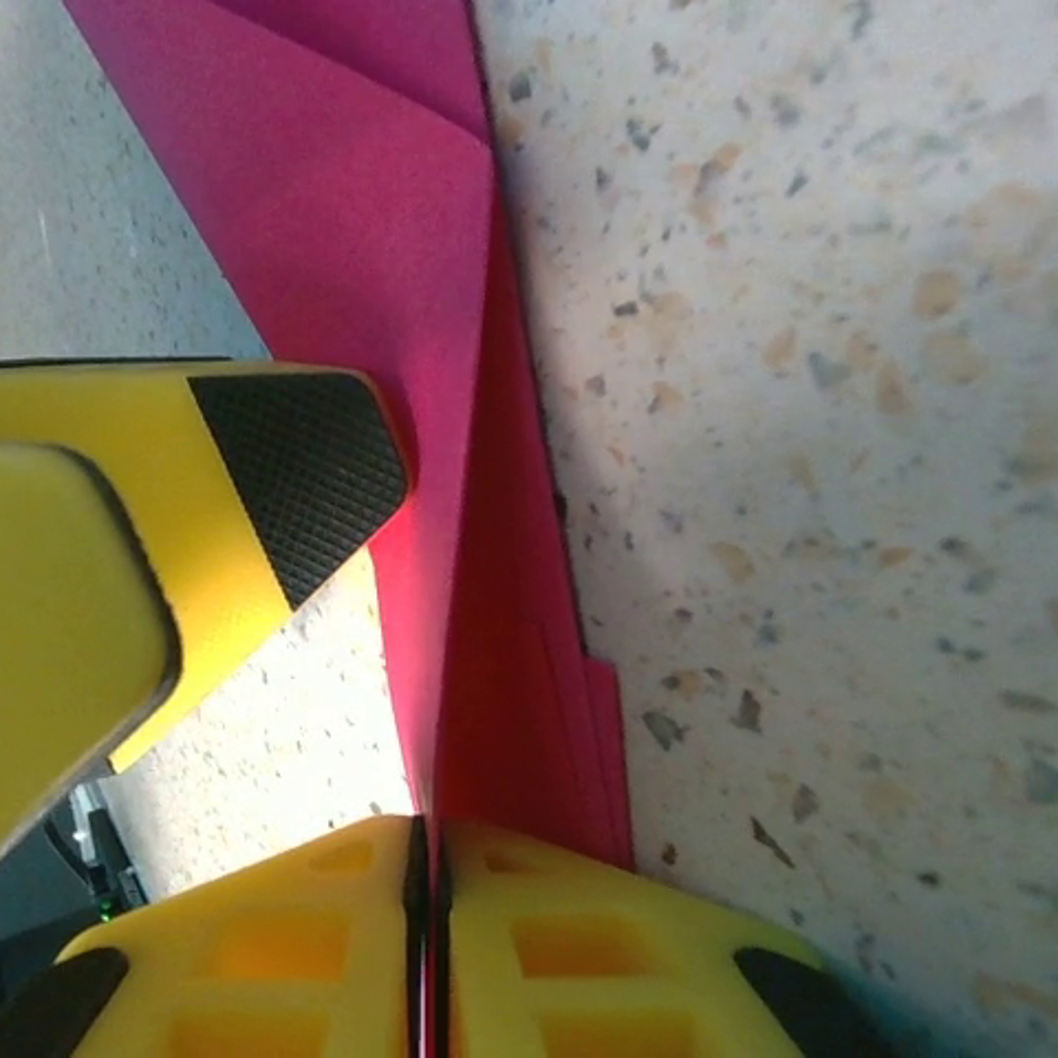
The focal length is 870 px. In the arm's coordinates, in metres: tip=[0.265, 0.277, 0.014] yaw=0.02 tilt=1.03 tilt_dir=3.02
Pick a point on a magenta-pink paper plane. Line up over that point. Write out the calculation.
Magenta-pink paper plane: pixel (369, 199)
Going straight down, the gripper lands at: (508, 824)
Error right in the image ≈ -0.018 m
Error up in the image ≈ 0.067 m
Image right, in the arm's axes = (cos(yaw), sin(yaw)) = (cos(0.02), sin(0.02)) = (1.000, 0.020)
Image up, in the arm's axes = (-sin(yaw), cos(yaw)) = (-0.020, 1.000)
Move = error right × image right + error up × image up = -0.018 × (1.000, 0.020) + 0.067 × (-0.020, 1.000) = (-0.019, 0.067) m
Goal = tip + move = (0.265, 0.277) + (-0.019, 0.067) = (0.246, 0.344) m
Length of the move = √((-0.019)² + 0.067²) = 0.070 m
Already lined up (within 0.02 m)? 0.070 ≥ 0.02, so no
